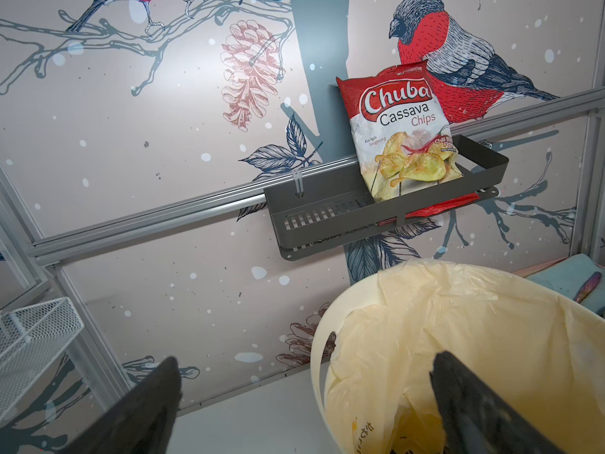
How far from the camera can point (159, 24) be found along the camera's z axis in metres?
0.404

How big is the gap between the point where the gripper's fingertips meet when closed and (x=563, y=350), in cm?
30.4

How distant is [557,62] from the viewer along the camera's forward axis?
21.78 inches

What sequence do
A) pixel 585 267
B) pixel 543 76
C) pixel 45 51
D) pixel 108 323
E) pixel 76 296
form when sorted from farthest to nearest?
1. pixel 585 267
2. pixel 543 76
3. pixel 108 323
4. pixel 76 296
5. pixel 45 51

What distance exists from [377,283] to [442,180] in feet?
0.636

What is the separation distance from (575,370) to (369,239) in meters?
0.390

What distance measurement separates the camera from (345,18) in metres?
0.462

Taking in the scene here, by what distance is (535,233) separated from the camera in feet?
2.259

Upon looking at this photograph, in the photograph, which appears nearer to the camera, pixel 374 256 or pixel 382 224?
pixel 382 224

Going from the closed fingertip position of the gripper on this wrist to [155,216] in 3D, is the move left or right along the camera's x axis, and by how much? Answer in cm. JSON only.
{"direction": "left", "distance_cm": 25.3}

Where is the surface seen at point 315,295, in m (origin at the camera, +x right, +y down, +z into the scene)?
(0.032, 0.153, 0.614)

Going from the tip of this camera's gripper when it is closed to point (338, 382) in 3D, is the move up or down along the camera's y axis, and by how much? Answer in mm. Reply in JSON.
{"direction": "down", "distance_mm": 118}

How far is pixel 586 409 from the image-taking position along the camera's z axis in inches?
8.75

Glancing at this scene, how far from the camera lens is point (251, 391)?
584 mm

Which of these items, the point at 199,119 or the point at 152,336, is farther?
the point at 152,336

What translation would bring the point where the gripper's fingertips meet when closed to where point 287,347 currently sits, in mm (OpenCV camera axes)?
(-37, 229, 538)

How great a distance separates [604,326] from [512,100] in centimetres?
53.5

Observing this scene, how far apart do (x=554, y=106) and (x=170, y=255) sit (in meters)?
0.868

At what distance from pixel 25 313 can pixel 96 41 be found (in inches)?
15.51

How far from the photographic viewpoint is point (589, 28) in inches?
21.23

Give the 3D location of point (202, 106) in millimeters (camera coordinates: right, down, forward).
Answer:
(-177, -201, 451)

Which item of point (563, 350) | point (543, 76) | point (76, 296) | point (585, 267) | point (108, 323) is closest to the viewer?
point (563, 350)

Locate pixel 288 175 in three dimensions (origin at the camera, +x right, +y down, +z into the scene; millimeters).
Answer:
(-26, -88, 466)

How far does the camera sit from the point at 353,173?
1.573ft

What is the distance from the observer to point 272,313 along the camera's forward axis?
60.0cm

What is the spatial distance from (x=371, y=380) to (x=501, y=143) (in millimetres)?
584

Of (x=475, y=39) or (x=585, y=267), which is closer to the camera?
(x=475, y=39)
